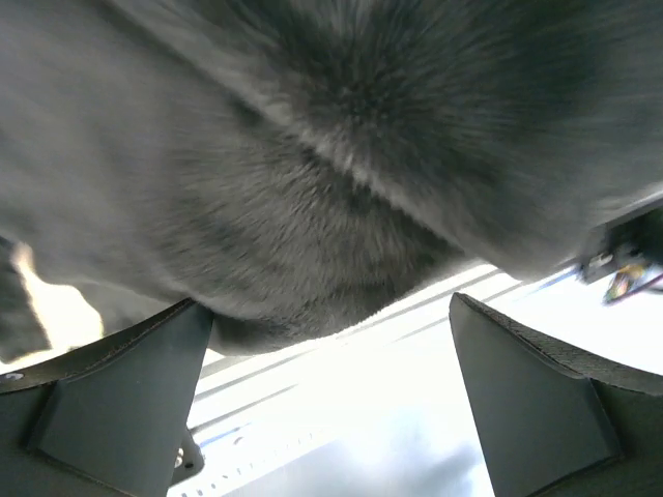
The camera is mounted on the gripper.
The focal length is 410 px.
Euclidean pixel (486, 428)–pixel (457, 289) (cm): 24
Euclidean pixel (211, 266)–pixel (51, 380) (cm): 5
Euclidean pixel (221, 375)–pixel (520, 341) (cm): 24
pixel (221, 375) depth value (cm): 29
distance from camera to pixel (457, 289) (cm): 34
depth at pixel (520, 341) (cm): 9
